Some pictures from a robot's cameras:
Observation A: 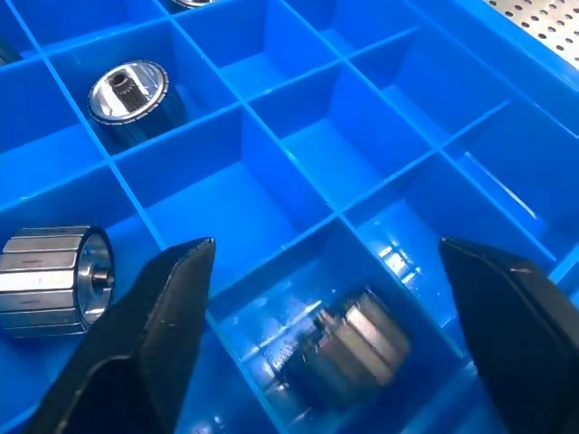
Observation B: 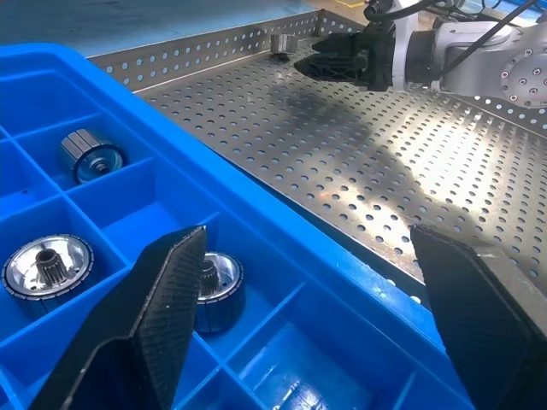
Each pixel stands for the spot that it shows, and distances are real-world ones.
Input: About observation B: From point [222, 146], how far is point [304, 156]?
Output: Roughly 7.1 centimeters.
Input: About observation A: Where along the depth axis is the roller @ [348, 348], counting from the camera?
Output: Around 9.8 centimeters.
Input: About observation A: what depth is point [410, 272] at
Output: Its depth is about 14.3 centimeters.
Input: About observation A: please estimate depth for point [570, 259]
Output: Around 10.8 centimeters.
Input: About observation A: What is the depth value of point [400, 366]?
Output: Point [400, 366] sits about 10.0 centimeters away.
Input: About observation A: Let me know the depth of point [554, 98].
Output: Point [554, 98] sits about 13.5 centimeters away.
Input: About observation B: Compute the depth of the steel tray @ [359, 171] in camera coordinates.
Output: 29.4 centimeters from the camera.
